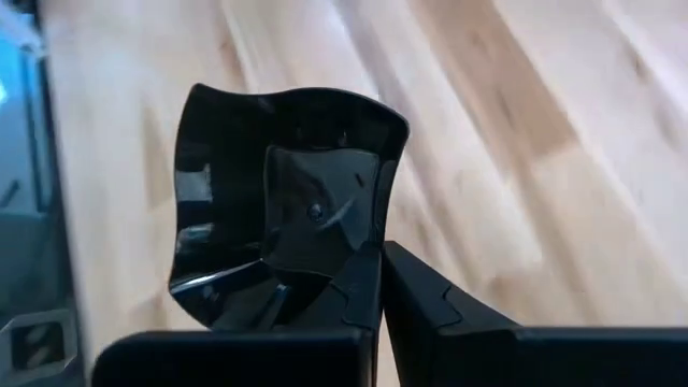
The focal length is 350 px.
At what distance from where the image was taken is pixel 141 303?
0.922ft

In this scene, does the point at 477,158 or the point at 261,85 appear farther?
the point at 261,85

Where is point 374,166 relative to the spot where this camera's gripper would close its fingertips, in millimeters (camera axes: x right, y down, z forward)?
(-3, -28, 8)

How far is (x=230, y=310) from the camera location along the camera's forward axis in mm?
125

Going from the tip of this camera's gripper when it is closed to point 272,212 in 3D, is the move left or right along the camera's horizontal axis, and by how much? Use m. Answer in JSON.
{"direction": "left", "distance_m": 0.039}

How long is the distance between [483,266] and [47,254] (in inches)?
14.99

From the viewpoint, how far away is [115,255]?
0.986 feet

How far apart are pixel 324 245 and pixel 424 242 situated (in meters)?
0.101

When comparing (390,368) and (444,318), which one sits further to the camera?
(390,368)

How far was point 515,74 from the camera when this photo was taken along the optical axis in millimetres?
201

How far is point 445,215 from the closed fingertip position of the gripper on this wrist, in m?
0.105

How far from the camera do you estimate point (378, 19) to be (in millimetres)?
240

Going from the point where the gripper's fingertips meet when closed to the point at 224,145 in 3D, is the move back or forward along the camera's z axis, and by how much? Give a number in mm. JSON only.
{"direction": "forward", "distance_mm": 19}

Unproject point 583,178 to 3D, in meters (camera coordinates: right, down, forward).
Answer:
(0.121, -0.008, 0.181)

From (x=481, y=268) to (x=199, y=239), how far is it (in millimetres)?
145

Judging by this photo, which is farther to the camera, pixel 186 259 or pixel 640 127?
pixel 640 127

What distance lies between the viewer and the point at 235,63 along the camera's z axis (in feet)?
0.929

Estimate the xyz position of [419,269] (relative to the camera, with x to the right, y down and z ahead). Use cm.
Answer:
(1.6, 1.8, 8.3)

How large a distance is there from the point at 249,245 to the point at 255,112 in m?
0.048

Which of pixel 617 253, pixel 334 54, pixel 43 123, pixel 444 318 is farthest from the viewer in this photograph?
pixel 43 123

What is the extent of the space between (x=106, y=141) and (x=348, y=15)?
0.844ft

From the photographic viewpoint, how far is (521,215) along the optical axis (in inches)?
7.43

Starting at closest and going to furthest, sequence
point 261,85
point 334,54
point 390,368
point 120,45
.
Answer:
point 390,368, point 334,54, point 261,85, point 120,45

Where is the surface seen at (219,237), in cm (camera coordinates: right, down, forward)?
(-4.9, 1.6, 12.8)

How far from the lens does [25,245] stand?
0.322 meters

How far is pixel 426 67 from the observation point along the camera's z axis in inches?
8.75

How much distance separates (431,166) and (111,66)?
0.338 m
